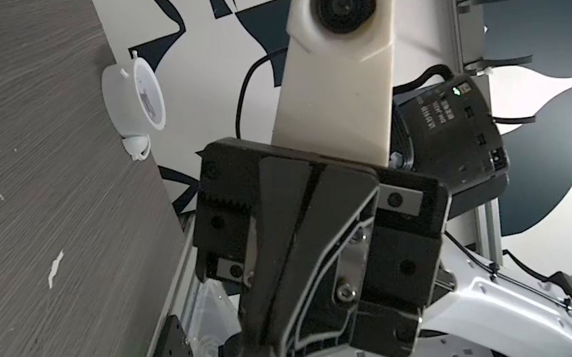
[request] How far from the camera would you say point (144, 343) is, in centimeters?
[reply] 46.8 centimeters.
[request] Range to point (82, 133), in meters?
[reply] 0.441 meters.
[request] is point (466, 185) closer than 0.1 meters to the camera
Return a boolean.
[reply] False
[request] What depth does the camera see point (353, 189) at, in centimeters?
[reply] 16.2 centimeters.
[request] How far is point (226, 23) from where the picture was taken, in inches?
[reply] 24.3 inches.
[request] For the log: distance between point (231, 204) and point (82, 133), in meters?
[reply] 0.318 meters.
